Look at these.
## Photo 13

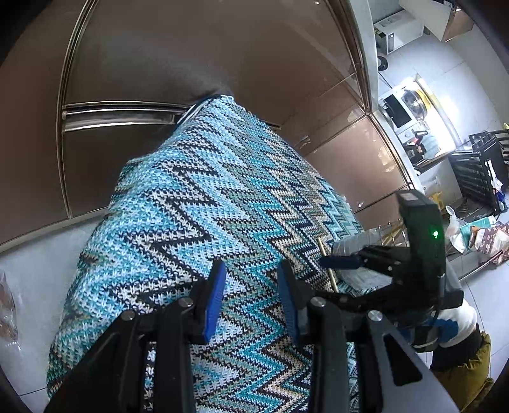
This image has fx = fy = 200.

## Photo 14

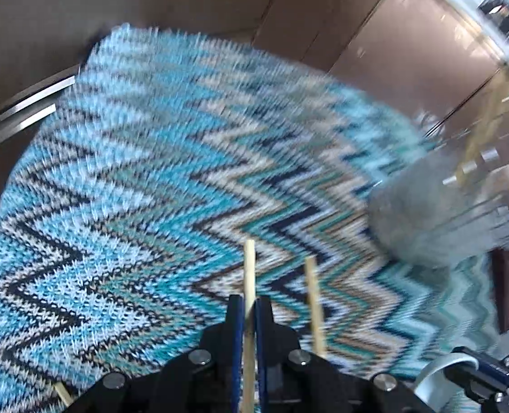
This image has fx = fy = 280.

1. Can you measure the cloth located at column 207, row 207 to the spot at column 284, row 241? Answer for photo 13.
4.4 inches.
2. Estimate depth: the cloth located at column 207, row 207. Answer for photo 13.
7.3 inches.
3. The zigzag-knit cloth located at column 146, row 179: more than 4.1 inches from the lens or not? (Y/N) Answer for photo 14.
Y.
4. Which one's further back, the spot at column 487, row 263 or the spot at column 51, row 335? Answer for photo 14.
The spot at column 487, row 263.
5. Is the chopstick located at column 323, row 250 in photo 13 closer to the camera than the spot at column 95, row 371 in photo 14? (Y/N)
N.
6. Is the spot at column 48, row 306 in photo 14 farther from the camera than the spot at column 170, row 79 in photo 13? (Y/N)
N.
